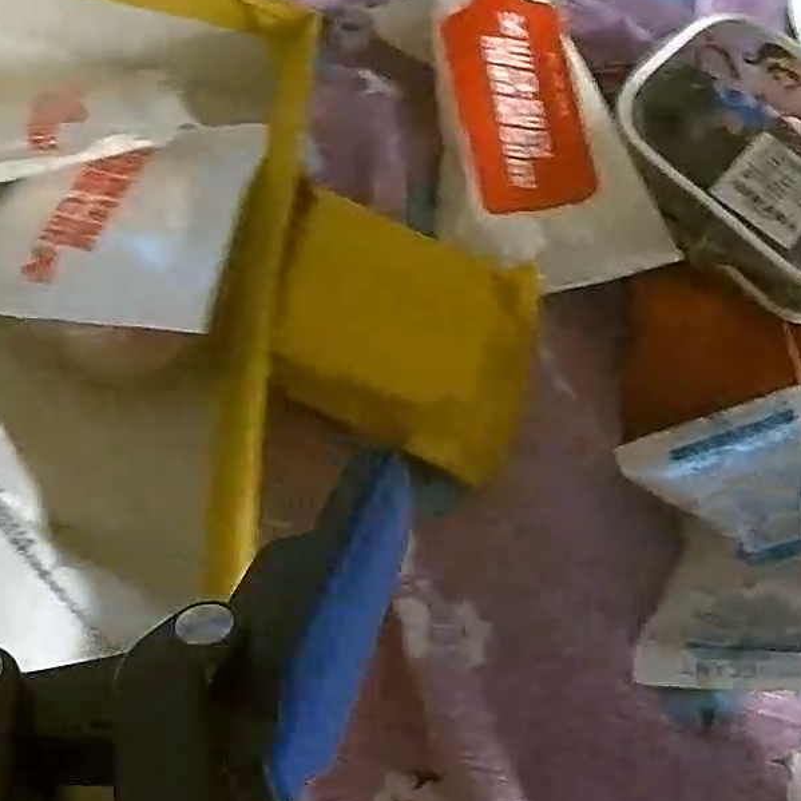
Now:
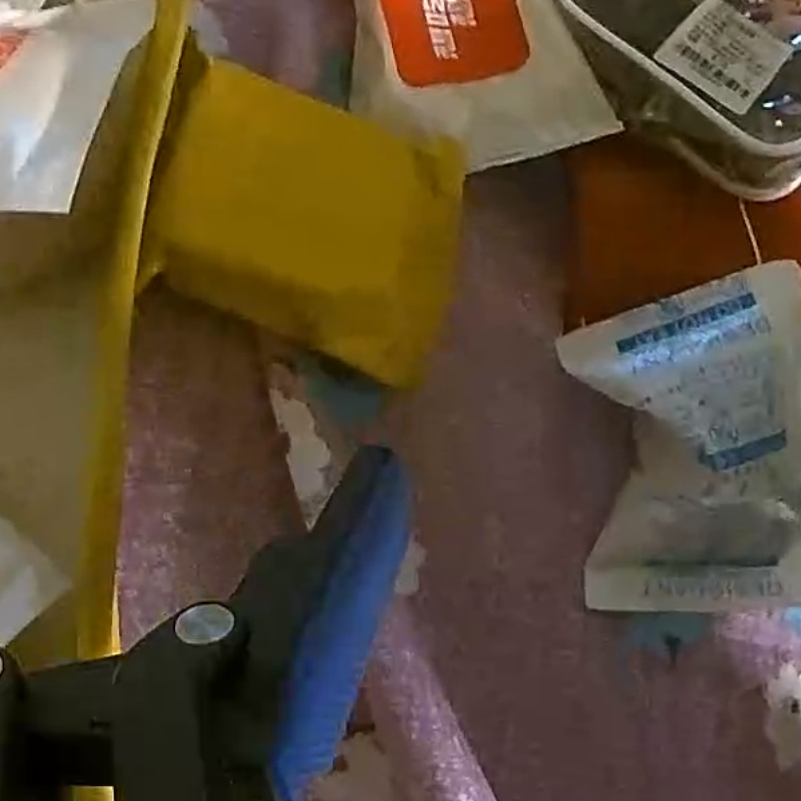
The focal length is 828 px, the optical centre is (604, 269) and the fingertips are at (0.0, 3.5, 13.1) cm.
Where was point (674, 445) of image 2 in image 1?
[717, 543]
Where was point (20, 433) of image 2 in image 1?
[150, 516]
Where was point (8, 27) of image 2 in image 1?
[135, 151]
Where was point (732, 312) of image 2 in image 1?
[774, 426]
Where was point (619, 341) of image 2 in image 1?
[672, 450]
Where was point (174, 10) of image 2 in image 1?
[285, 142]
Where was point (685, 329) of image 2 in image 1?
[731, 441]
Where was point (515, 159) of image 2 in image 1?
[584, 283]
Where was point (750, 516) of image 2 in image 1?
[783, 608]
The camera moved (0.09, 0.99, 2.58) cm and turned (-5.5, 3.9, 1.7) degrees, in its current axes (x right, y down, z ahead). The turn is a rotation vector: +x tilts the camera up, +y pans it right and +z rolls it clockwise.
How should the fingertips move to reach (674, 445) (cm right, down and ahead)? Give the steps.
Match in image 1: (717, 543)
Lens distortion: too large to triangulate
Estimated depth ≈ 18.6 cm
Right of the camera = (x - centre x) * depth / focal length = (674 - 604) * 18.6 / 828 = 1.6 cm
Down from the camera = (y - centre y) * depth / focal length = (445 - 269) * 18.6 / 828 = 4.0 cm
Offset = (right, down, depth) - fingertips = (1.6, 4.0, 18.6) - (0.0, 3.5, 13.1) = (1.6, 0.5, 5.5) cm
Between the fingers? no
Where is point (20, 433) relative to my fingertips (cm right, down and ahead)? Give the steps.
Match in image 1: (150, 516)
Lens distortion: too large to triangulate
Estimated depth ≈ 12.5 cm
Right of the camera ≈ -11.0 cm
Down from the camera ≈ 3.1 cm
Offset = (right, down, depth) - fingertips = (-11.0, 3.1, 12.5) - (0.0, 3.5, 13.1) = (-11.0, -0.4, -0.6) cm
Between the fingers? no
